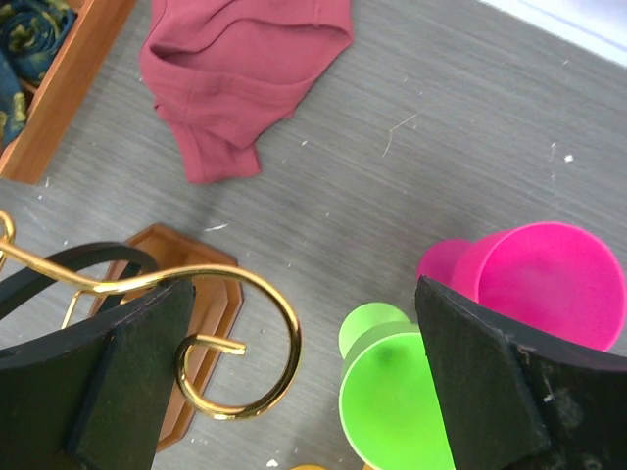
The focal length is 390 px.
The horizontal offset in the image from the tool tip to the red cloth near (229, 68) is 7.4cm to the left.
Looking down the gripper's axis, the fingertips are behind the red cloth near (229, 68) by 28.4cm.
